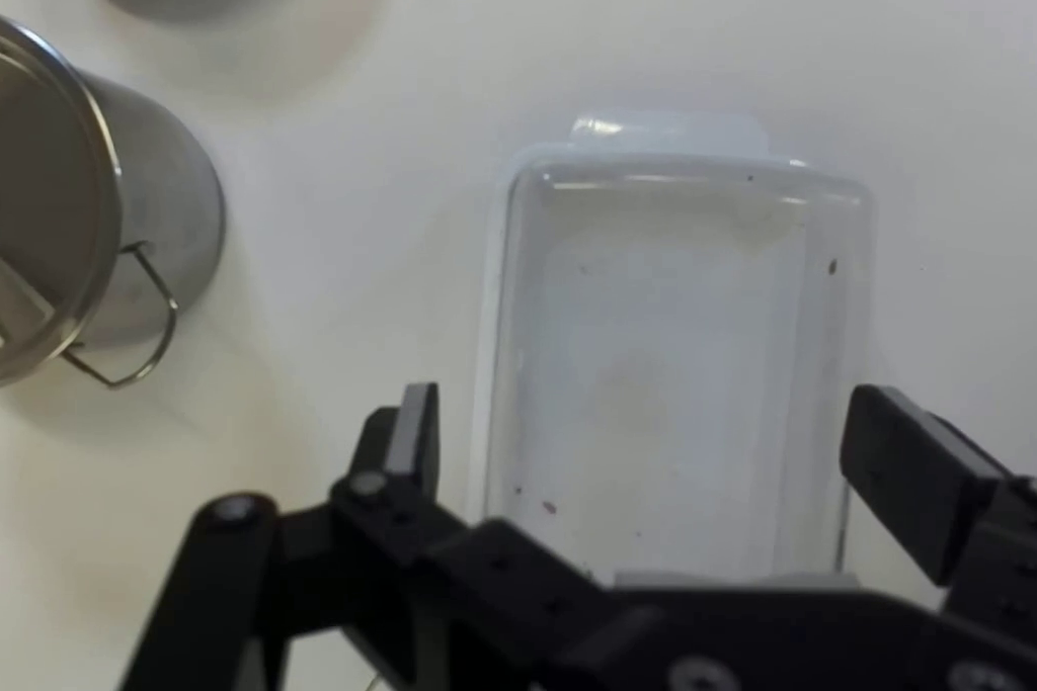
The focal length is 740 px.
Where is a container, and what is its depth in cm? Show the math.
Pixel: (36, 201)
Opposite edges: (36, 35), (36, 366)
Span in pixels = 366 − 35 = 331 px
True span ≈ 8.2 cm
Depth = focal length × true span / span in pixels = 740 × 8.2 / 331 = 18.3 cm
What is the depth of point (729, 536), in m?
0.233
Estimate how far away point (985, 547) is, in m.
0.096
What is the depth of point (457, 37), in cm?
23.6
